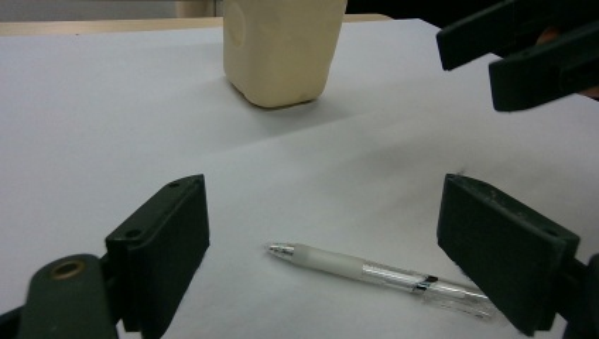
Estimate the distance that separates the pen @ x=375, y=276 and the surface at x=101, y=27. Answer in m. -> About 0.449m
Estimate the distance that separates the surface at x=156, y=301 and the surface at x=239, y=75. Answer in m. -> About 0.232m
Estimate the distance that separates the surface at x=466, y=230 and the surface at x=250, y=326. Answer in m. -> About 0.106m
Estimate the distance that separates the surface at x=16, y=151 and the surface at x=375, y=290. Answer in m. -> About 0.239m
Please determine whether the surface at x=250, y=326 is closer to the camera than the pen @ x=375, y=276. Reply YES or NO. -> YES
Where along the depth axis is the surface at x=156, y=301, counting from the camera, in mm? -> About 67mm
